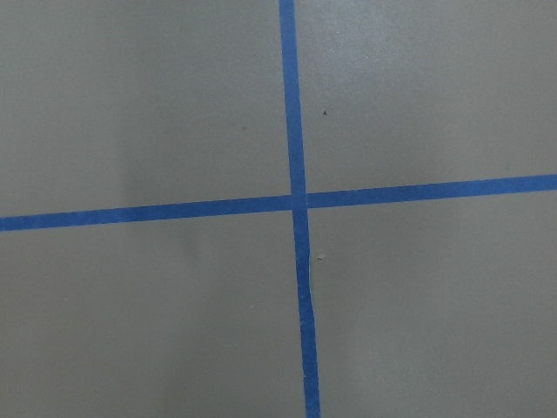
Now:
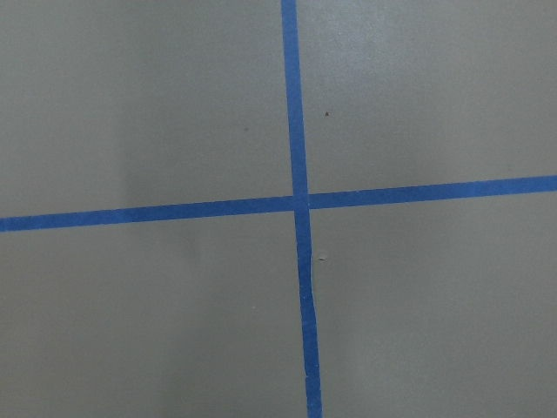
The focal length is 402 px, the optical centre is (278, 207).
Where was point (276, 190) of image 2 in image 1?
[274, 189]
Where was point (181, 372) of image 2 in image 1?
[179, 371]
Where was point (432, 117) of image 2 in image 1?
[430, 116]
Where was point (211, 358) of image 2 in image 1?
[209, 357]
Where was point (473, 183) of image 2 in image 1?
[472, 182]
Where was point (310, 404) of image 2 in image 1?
[308, 404]
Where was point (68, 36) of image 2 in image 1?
[66, 35]
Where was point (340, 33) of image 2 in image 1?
[338, 32]
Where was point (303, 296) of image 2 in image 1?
[301, 295]
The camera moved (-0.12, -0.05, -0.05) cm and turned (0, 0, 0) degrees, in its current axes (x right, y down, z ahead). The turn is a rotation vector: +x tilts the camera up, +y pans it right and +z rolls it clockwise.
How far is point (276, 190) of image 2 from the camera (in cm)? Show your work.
Match in image 1: (274, 189)
Lens distortion: small
Without the rotation = (274, 189) rotated by (0, 0, 0) degrees = (274, 189)
Shift in x = 274 - 276 = -2 px, too small to triangulate
Estimated depth: about 27.2 cm
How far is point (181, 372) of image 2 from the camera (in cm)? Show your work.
Match in image 1: (179, 371)
Lens distortion: small
Without the rotation = (179, 371) rotated by (0, 0, 0) degrees = (179, 371)
Shift in x = 179 - 181 = -2 px, too small to triangulate
Estimated depth: about 27.7 cm
